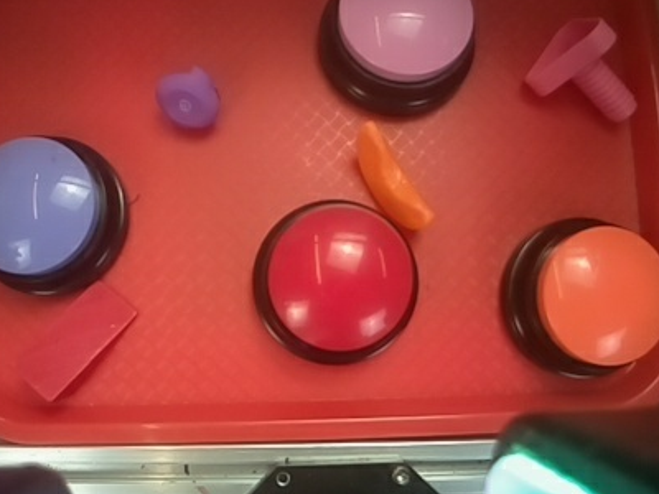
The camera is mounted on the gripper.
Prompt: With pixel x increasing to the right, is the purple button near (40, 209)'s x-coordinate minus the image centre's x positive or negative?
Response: negative

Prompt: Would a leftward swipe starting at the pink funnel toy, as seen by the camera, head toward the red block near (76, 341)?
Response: yes

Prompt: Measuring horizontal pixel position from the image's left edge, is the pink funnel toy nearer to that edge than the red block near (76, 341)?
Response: no

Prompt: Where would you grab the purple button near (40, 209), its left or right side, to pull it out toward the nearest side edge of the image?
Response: left

